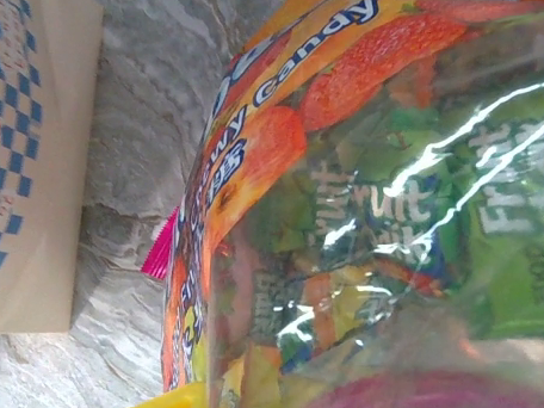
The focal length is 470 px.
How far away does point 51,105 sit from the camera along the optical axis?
11.80 inches

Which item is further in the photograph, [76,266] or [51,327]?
[76,266]

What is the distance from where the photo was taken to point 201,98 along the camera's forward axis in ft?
1.177

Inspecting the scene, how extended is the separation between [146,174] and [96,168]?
0.048 m

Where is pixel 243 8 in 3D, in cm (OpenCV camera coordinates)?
(-2.2, -14.9, 36.2)

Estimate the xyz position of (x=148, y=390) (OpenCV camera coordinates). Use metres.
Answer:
(-0.091, 0.138, 0.332)

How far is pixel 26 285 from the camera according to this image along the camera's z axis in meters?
0.301

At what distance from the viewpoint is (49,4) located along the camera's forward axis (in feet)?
1.056

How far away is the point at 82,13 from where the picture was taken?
377 millimetres

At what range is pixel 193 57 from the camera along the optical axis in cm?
36.7

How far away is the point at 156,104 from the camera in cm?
37.0

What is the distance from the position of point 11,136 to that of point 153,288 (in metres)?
0.148

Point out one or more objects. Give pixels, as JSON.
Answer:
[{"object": "big multicoloured packet", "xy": [394, 238]}]

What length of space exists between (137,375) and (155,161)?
16.3 cm

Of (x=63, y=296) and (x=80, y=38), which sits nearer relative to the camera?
(x=63, y=296)

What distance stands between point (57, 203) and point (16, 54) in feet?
0.332

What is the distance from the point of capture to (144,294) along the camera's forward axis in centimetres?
34.6
